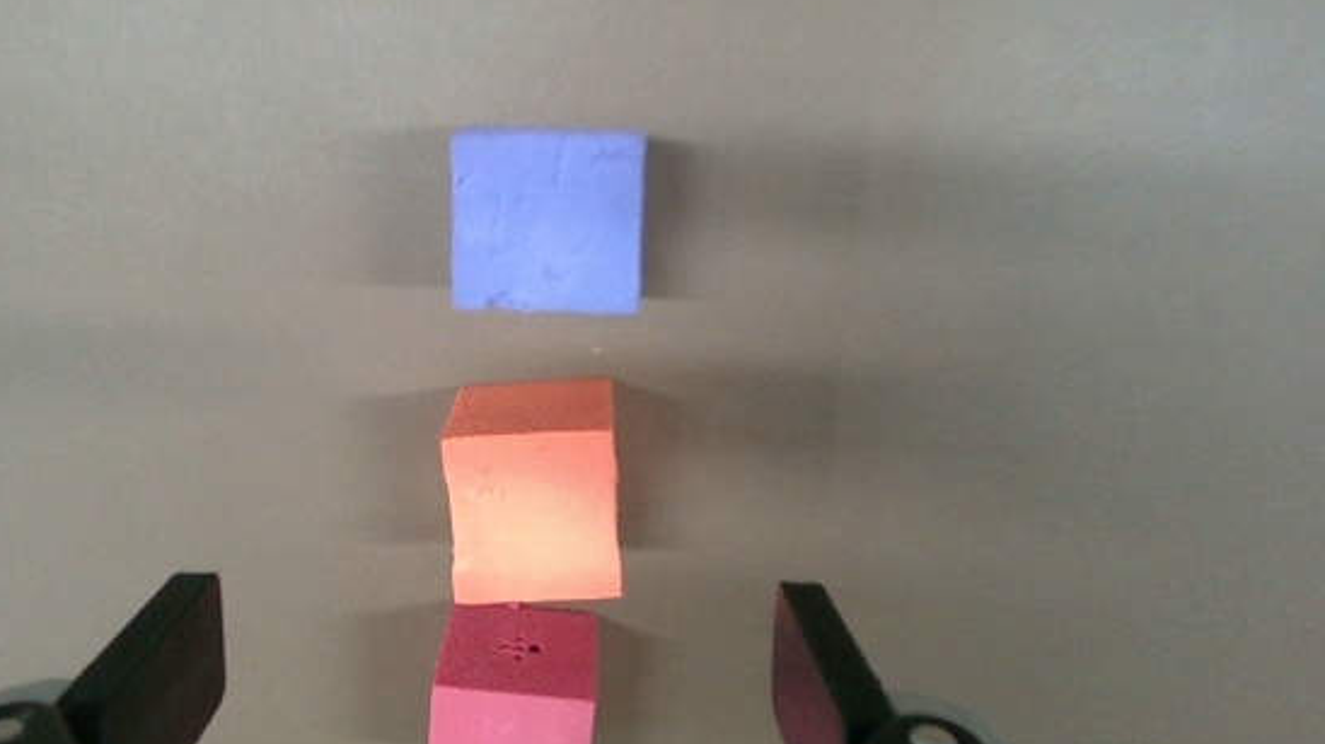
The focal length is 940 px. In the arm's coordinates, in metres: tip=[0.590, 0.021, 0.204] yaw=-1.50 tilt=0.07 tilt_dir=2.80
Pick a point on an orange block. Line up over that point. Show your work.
Orange block: pixel (528, 445)
Spot straight below the gripper: (547, 358)
Error right in the picture ≈ -0.005 m
Error up in the picture ≈ -0.018 m
Picture right, in the arm's axes = (cos(yaw), sin(yaw)) = (cos(-1.50), sin(-1.50)) = (0.071, -0.997)
Picture up, in the arm's axes = (-sin(yaw), cos(yaw)) = (0.997, 0.071)
Move = error right × picture right + error up × picture up = -0.005 × (0.071, -0.997) + (-0.018) × (0.997, 0.071) = (-0.018, 0.004) m
Target = tip + move = (0.590, 0.021) + (-0.018, 0.004) = (0.572, 0.025) m
Distance to move = √((-0.018)² + 0.004²) = 0.018 m
Lined up before the move (within 0.02 m)? 0.018 < 0.02, so yes
